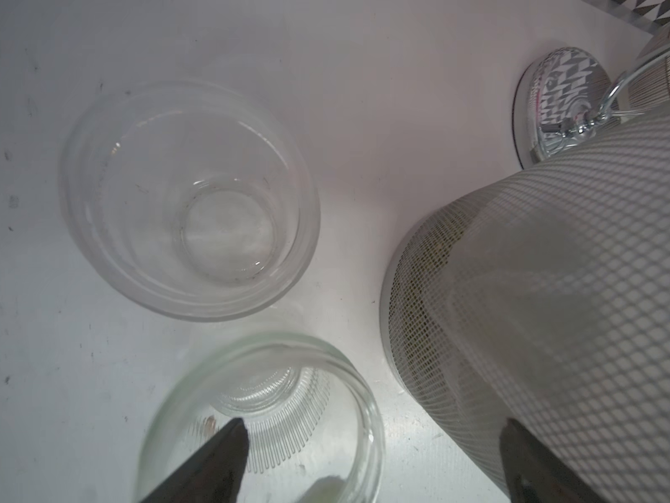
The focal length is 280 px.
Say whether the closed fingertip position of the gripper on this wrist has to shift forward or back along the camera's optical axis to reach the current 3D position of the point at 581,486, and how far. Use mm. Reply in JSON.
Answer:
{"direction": "back", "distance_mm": 34}

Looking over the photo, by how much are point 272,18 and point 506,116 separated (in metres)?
0.243

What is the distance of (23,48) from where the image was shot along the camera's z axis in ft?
0.606

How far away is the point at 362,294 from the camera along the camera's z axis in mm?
233

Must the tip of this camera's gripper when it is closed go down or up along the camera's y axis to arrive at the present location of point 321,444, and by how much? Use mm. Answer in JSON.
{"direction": "down", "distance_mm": 88}

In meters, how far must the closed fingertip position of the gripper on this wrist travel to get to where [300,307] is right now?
0.131

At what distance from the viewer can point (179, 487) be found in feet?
0.209

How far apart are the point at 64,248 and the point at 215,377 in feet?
0.382

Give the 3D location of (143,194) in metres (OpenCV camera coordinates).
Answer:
(-0.123, -0.033, 0.195)

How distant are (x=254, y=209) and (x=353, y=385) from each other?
15.2 cm

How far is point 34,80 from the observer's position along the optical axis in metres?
0.185

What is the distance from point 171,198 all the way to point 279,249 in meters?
0.076

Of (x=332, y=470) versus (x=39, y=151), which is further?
(x=332, y=470)

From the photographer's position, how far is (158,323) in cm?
19.3

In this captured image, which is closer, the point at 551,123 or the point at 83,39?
the point at 83,39

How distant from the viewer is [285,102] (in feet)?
0.732

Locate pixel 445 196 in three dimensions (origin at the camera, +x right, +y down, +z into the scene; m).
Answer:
(0.108, -0.048, 0.265)

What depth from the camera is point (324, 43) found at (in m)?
0.235

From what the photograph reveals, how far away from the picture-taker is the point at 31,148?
183 mm

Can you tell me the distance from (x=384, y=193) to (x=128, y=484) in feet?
0.863

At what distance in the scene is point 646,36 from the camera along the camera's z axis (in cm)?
38.2

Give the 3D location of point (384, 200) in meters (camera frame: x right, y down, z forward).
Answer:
(0.045, -0.041, 0.243)

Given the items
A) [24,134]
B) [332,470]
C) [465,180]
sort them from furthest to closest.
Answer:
[465,180]
[332,470]
[24,134]

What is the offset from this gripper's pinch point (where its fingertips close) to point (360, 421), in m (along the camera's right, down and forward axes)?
(0.014, 0.078, 0.136)

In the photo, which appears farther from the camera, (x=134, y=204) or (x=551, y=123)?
(x=551, y=123)

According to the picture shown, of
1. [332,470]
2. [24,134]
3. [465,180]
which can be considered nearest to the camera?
[24,134]

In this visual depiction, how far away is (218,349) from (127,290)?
0.217 ft
